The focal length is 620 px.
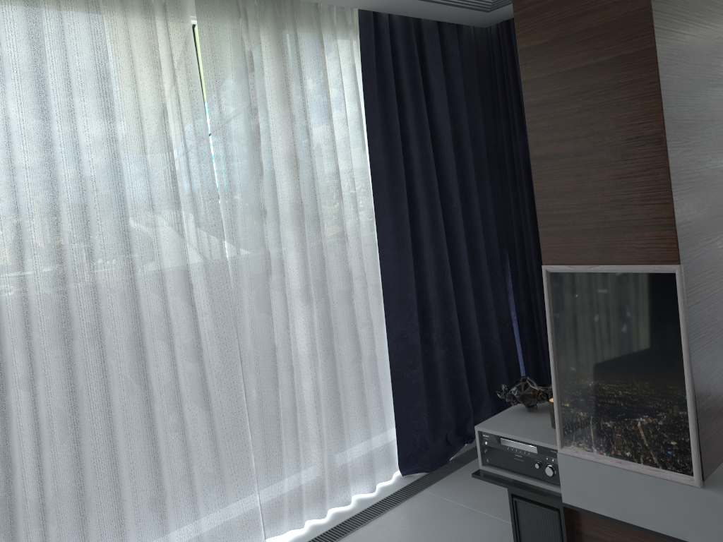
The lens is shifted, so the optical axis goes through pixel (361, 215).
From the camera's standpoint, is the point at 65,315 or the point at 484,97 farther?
the point at 484,97

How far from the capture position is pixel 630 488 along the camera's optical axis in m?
2.13

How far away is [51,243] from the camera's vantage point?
2.30 meters

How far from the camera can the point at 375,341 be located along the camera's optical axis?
3.40m

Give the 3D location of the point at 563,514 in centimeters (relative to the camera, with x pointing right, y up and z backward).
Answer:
(76, -112, -234)

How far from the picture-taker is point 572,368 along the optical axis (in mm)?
2275

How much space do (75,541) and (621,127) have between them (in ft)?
8.03

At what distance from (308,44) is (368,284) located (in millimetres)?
1305

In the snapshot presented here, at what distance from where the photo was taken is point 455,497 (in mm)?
3109

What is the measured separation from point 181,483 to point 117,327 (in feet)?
2.35

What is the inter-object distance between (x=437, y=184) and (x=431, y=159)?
0.49 ft

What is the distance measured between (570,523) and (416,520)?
2.73 feet

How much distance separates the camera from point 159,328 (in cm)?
259

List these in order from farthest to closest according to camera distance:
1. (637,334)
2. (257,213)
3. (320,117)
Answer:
(320,117)
(257,213)
(637,334)

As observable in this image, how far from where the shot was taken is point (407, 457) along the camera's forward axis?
3.49 meters

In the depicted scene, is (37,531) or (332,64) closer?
(37,531)

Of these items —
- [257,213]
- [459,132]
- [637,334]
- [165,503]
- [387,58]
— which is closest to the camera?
[637,334]

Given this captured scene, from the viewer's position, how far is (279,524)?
289cm

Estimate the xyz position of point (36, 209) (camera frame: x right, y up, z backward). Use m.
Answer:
(-1.21, 0.02, -2.32)

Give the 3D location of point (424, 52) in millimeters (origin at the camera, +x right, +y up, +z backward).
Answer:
(377, 970, -3716)

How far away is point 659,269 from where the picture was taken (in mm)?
2011

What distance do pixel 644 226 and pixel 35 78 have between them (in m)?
2.21
